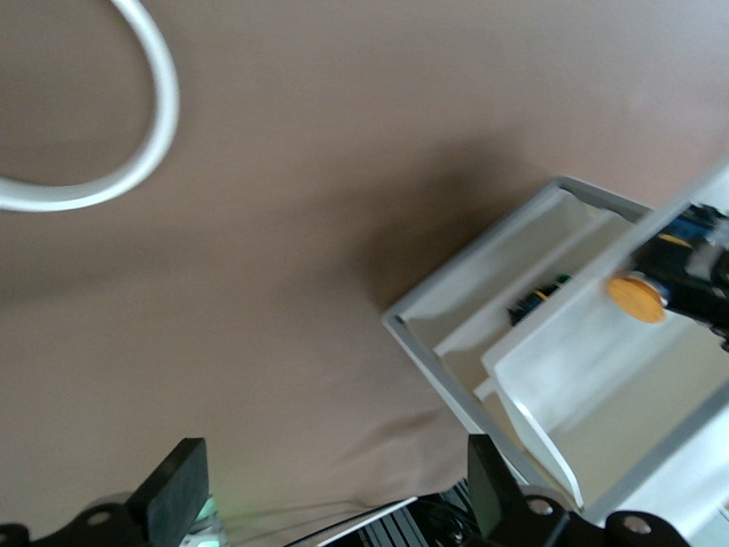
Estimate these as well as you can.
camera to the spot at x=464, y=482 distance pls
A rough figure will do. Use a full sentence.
As far as I can tell, the spot at x=464, y=482 is 99 centimeters from the camera.
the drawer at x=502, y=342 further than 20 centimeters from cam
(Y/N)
Y
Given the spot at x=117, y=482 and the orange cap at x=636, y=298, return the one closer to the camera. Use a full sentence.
Comparing the spot at x=117, y=482 and the orange cap at x=636, y=298, the smaller distance from the camera belongs to the orange cap at x=636, y=298.
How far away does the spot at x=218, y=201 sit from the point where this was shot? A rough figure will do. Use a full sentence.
In this image, the depth of the spot at x=218, y=201 is roughly 37 centimeters.
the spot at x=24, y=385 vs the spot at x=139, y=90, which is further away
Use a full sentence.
Of the spot at x=24, y=385 and the spot at x=139, y=90, the more distant from the viewpoint is the spot at x=24, y=385.
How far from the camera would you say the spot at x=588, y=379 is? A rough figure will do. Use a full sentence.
The spot at x=588, y=379 sits 36 centimeters from the camera.
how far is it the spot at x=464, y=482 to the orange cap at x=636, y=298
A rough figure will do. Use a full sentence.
A string stretched from the spot at x=464, y=482 to the orange cap at x=636, y=298 would measure 84 centimeters.
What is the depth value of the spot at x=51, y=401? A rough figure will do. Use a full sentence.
The distance from the camera to the spot at x=51, y=401 is 39 centimeters.
